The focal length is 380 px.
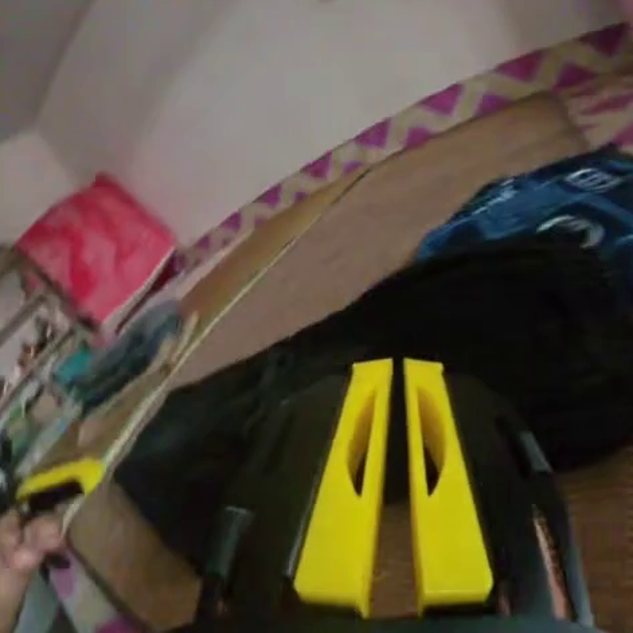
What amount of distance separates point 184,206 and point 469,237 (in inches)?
135.11

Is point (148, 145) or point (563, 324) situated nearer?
point (563, 324)

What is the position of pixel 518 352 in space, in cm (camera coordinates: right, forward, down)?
(18.9, 32.4, 3.2)

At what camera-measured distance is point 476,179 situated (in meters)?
0.959

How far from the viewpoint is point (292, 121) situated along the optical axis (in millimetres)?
2539

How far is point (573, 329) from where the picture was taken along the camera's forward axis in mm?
295

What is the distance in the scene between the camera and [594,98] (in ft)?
3.538

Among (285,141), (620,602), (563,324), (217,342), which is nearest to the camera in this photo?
(620,602)

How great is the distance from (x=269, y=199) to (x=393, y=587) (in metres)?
3.056

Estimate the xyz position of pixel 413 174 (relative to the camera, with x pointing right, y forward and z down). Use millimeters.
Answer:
(369, 1456, -582)

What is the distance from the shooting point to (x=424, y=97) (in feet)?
6.753

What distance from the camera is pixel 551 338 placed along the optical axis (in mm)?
307

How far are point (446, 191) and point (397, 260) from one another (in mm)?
369

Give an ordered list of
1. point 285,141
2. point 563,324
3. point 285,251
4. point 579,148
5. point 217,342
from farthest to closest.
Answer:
point 285,141
point 285,251
point 217,342
point 579,148
point 563,324

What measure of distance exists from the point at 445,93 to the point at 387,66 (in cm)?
38.9

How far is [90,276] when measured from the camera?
3.316 meters

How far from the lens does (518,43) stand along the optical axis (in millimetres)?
1624

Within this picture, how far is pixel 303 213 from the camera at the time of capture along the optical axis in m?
2.188

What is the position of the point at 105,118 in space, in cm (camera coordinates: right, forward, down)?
(-206.6, 317.0, -187.6)

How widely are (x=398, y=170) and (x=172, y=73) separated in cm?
216.4

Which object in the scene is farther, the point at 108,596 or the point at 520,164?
the point at 520,164

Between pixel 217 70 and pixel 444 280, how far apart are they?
9.215ft
